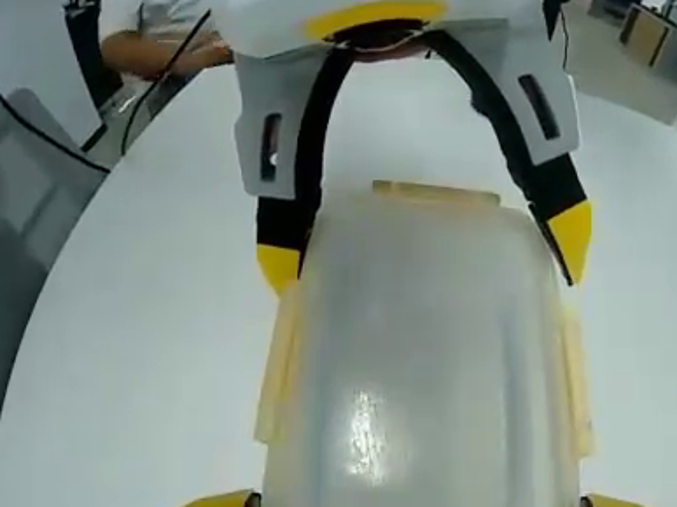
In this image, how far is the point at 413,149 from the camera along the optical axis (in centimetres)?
31.5

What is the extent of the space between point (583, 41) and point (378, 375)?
164.51 inches

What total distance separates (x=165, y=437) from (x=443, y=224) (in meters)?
0.199

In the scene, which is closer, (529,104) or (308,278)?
(529,104)

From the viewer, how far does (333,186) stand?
29.1 cm

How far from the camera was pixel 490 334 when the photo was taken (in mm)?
165

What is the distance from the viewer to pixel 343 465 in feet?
0.462

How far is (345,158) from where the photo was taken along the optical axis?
1.027ft

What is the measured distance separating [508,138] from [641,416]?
189 millimetres

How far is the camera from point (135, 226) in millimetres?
291

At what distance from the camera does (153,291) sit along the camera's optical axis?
24.5 centimetres

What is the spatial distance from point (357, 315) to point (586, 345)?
0.148 meters

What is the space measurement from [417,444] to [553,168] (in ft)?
0.423

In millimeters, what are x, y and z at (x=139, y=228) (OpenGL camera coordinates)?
(-175, 29, -289)

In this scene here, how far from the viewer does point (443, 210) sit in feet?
0.619

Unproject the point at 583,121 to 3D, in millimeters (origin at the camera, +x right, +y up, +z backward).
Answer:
(283, 178, -358)

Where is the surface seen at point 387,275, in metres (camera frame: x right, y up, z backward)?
(0.025, -0.011, -0.185)

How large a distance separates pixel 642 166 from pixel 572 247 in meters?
0.315

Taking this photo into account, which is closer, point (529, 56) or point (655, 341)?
point (529, 56)

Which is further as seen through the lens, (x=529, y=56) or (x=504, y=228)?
(x=504, y=228)

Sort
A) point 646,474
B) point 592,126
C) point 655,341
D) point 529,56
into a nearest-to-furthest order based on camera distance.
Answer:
point 529,56 → point 646,474 → point 655,341 → point 592,126

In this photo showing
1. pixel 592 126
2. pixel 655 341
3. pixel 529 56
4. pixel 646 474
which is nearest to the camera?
pixel 529 56

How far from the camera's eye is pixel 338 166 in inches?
12.03
